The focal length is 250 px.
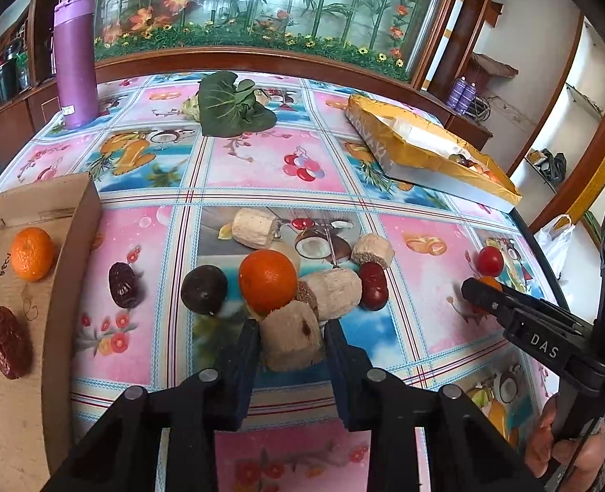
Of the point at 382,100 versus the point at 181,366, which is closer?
the point at 181,366

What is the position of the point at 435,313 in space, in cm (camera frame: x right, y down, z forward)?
(10.1, 4.9, 16.7)

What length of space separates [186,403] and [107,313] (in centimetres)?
9.5

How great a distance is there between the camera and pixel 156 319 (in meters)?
0.120

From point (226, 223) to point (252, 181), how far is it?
0.054 meters

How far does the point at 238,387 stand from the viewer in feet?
0.233

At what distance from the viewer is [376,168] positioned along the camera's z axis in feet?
0.918

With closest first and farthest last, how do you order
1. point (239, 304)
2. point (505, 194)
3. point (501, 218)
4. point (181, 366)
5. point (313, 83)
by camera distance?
point (181, 366)
point (239, 304)
point (505, 194)
point (501, 218)
point (313, 83)

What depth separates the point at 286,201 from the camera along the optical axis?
0.202 m

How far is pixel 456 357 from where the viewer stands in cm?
14.7

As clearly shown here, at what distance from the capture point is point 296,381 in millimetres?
119

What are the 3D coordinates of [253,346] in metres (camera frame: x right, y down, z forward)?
(-0.020, 0.041, 0.096)

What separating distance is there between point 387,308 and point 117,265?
6.74 inches

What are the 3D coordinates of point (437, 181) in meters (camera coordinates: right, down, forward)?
(0.166, -0.080, 0.274)

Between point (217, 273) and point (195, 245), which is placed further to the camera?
point (195, 245)

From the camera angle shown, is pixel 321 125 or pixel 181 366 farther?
pixel 321 125

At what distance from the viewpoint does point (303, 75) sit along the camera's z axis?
3.250 feet

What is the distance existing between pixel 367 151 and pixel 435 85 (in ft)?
4.810

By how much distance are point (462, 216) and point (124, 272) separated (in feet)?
1.121

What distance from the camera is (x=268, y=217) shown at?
0.507ft

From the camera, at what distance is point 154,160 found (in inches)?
8.05

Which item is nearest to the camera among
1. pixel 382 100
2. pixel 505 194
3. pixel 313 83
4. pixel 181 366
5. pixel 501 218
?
pixel 181 366

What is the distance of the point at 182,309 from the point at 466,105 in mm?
1602
